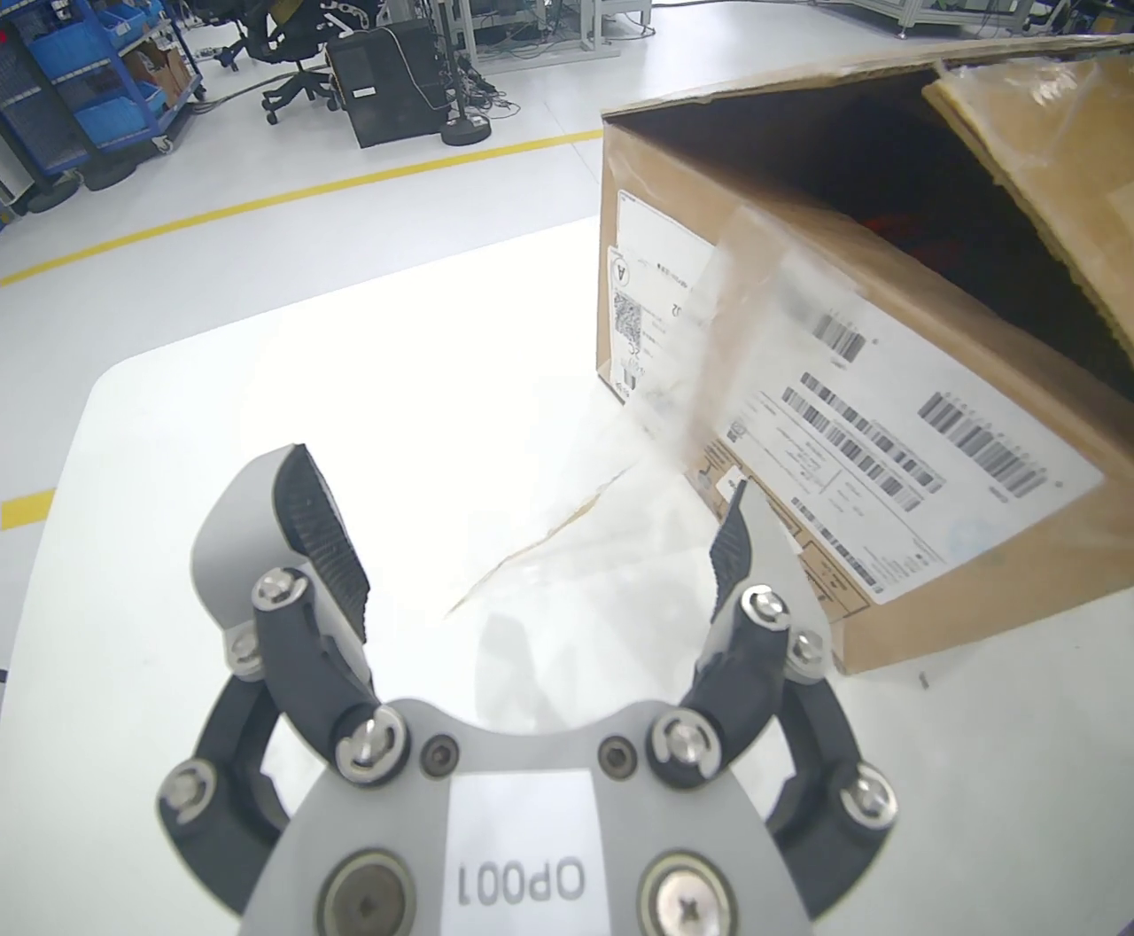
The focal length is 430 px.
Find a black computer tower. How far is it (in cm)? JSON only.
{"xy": [392, 102], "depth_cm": 199.7}
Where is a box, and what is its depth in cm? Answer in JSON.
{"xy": [868, 277], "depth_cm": 12.1}
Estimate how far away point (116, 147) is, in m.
2.217
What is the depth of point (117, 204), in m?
2.117
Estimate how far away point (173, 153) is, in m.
2.420
